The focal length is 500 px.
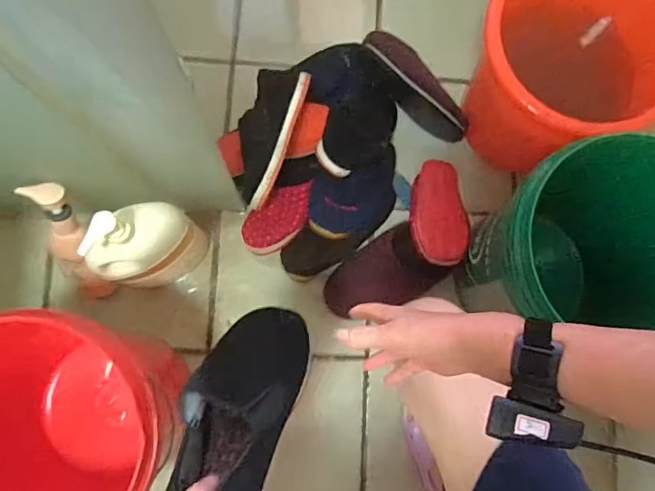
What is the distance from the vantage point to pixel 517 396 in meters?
0.387

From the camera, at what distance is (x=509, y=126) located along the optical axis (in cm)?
81.4

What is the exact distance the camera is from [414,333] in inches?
16.89

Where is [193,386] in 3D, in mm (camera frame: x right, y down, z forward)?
(-129, 138, 483)

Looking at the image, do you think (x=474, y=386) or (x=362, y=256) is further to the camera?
(x=362, y=256)

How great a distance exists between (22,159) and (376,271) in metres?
0.812

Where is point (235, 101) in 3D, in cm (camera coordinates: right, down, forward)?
(-18.9, -29.3, 105.1)

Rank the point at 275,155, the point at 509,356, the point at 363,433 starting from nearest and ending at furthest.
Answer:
1. the point at 509,356
2. the point at 275,155
3. the point at 363,433

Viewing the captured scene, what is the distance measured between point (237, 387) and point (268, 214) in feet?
1.520

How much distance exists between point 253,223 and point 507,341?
59.5 centimetres

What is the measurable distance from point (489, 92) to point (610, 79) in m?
0.252

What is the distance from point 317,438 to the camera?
35.99 inches

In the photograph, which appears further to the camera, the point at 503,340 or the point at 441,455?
the point at 441,455

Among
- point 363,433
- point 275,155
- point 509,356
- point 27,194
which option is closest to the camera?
point 509,356

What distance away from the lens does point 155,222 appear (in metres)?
0.737

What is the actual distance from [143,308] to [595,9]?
0.951 m

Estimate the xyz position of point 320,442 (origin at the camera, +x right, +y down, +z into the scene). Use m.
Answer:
(-0.012, 0.370, 0.913)

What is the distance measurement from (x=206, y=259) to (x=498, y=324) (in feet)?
2.188

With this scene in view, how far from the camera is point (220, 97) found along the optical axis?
3.376ft

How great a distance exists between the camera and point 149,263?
0.764 m

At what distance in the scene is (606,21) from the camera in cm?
83.0

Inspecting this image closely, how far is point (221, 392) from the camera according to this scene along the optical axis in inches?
18.91

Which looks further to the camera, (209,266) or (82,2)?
(209,266)
